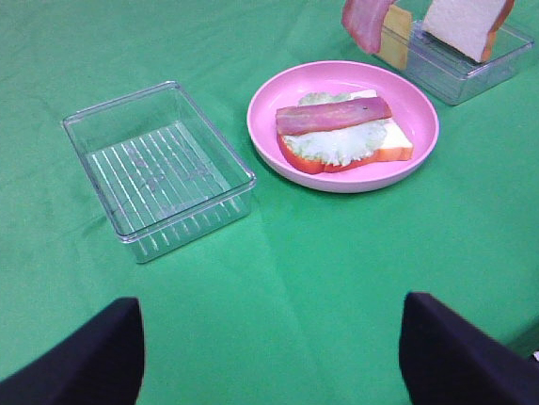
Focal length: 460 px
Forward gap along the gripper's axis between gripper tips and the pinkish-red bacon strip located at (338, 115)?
41.7 centimetres.

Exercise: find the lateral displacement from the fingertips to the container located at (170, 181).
10.1 centimetres to the left.

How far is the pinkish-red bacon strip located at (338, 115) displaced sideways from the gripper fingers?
8.2 centimetres to the right.

